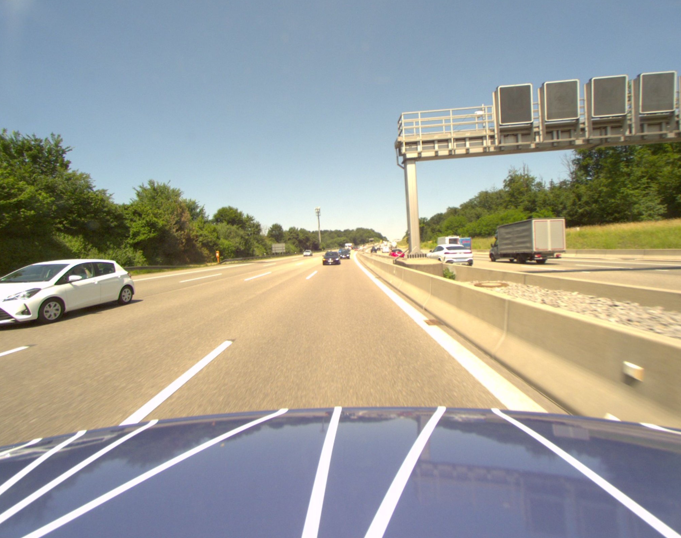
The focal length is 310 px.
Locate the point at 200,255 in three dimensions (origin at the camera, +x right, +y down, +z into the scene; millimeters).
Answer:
(-22522, -2233, 49014)

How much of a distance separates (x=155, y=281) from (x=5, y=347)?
14796mm

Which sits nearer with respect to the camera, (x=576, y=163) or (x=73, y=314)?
(x=73, y=314)

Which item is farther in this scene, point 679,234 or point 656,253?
point 679,234

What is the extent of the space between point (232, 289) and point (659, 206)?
66580mm

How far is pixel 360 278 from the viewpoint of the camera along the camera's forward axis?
56.6 ft

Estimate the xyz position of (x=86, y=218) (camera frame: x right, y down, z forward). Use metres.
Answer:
(-24.46, -4.90, 29.07)

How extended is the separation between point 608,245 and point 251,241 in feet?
229

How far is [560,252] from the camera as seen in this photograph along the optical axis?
19425 millimetres

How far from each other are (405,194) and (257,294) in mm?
7767

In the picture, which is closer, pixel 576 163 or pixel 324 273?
pixel 324 273

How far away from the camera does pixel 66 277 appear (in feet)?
28.9

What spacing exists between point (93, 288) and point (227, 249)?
5258 cm

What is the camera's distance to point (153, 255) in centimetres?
3774

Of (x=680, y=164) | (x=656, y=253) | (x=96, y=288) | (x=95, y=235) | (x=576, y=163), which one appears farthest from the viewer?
(x=576, y=163)

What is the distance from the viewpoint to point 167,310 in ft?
30.3

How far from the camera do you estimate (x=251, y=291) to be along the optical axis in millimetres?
13001

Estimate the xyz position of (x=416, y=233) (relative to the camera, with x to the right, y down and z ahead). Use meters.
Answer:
(3.35, -1.58, 13.43)

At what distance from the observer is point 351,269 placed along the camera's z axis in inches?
993

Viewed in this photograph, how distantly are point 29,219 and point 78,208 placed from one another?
16.1ft

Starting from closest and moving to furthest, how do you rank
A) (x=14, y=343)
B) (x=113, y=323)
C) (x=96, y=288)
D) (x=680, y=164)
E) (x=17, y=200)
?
(x=14, y=343) < (x=113, y=323) < (x=96, y=288) < (x=17, y=200) < (x=680, y=164)

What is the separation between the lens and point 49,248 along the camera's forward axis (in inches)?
989

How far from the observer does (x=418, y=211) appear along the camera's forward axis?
1341cm
